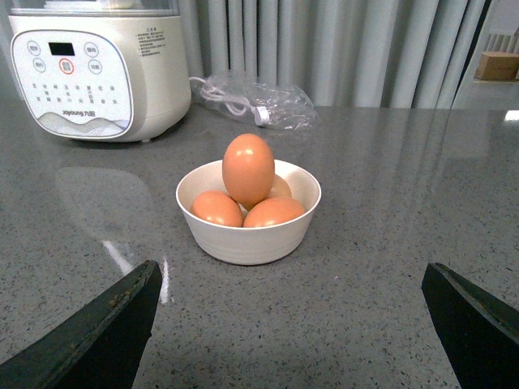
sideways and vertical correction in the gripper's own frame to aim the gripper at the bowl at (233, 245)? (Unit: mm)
left 28, down 78
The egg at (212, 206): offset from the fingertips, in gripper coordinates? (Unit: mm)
left 47, down 64, forward 143
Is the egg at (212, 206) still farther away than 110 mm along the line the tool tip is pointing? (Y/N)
Y.
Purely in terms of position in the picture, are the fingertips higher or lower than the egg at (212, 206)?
Lower.
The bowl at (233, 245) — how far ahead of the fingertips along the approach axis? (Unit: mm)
112
